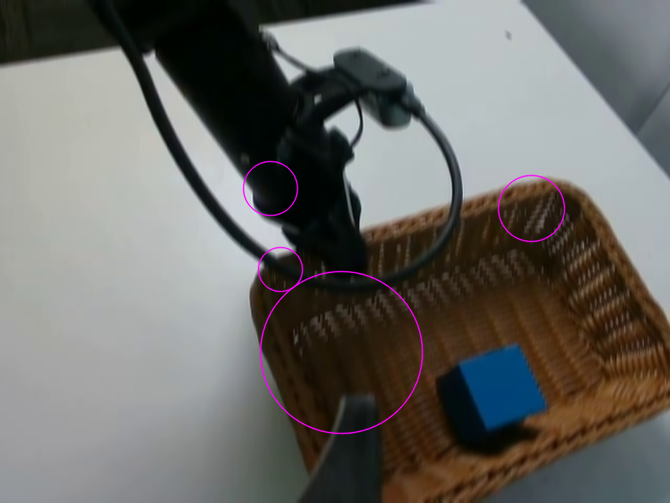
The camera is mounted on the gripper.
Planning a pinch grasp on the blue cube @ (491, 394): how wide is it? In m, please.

0.073 meters.

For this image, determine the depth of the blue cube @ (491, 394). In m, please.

0.441 meters.

